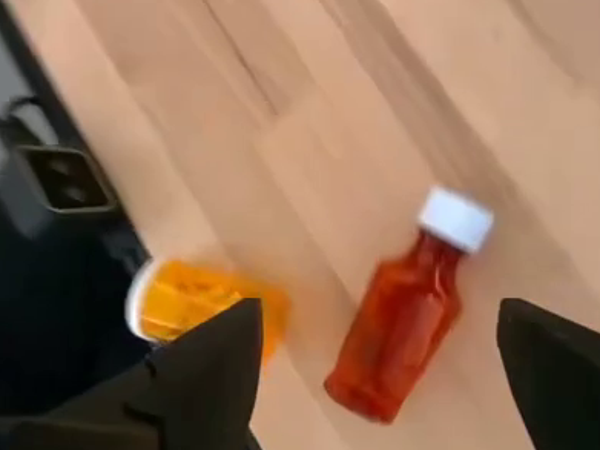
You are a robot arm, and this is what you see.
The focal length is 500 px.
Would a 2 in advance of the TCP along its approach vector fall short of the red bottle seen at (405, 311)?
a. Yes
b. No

a

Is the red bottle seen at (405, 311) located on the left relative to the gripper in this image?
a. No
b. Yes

a

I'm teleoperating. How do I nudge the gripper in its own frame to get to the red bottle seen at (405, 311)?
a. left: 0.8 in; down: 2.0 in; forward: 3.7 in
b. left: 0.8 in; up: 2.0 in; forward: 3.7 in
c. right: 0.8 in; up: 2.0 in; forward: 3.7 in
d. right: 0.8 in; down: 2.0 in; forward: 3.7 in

d

